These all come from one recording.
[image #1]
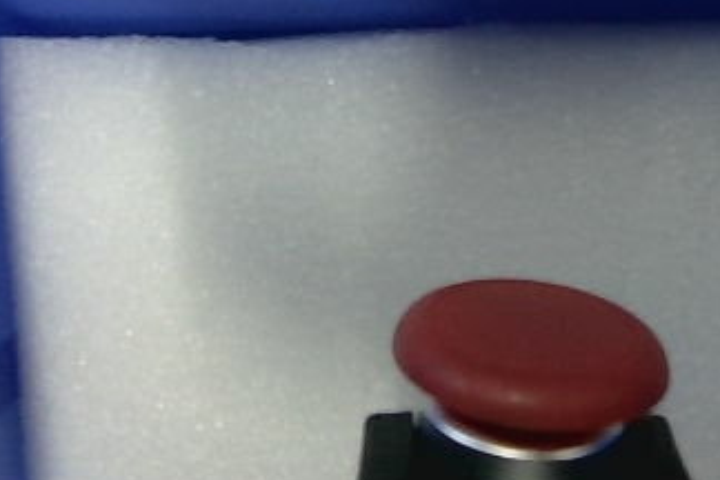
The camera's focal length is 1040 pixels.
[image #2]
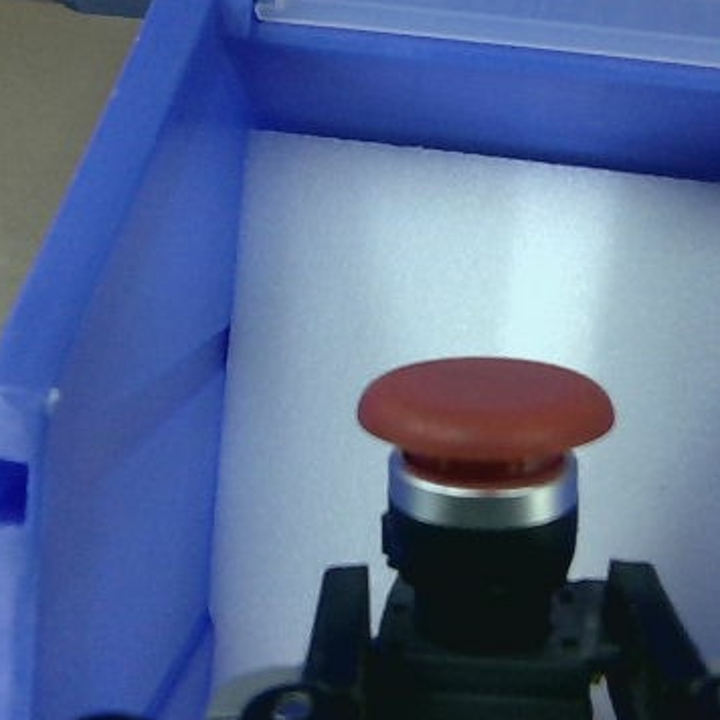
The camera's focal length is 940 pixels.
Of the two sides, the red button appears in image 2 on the right.
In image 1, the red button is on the right.
